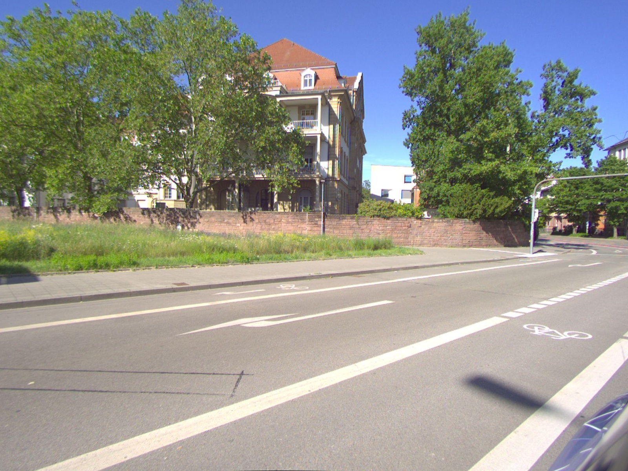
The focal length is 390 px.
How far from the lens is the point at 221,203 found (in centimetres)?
4528

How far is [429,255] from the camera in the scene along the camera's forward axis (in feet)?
68.9

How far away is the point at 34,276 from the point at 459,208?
30.4 meters

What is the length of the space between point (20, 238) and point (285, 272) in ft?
26.4

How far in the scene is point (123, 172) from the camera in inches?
1303

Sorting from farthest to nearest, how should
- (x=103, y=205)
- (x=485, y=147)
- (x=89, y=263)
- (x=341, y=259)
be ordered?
1. (x=485, y=147)
2. (x=103, y=205)
3. (x=341, y=259)
4. (x=89, y=263)

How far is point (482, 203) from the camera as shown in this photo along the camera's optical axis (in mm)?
32842

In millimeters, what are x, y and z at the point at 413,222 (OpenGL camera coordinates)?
(7720, 960, -31118)

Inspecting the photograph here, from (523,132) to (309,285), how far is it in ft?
107

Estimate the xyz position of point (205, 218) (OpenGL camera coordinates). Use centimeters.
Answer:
(-900, 132, -3149)

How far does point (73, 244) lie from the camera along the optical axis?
11.7 meters

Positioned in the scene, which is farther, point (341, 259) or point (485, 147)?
point (485, 147)

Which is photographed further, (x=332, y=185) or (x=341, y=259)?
(x=332, y=185)

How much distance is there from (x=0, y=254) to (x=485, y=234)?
33237 mm

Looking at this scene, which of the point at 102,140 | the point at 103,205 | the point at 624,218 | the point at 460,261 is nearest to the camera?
the point at 460,261

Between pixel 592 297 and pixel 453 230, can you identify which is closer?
pixel 592 297

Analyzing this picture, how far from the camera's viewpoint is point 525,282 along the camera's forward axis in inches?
474

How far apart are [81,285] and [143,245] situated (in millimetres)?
5188

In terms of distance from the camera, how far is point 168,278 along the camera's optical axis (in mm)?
10073

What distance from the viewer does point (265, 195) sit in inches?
1888

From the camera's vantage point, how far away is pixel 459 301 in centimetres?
867

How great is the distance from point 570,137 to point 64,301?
3629 cm

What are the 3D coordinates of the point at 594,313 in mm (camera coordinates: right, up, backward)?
(5206, -1403, -7711)
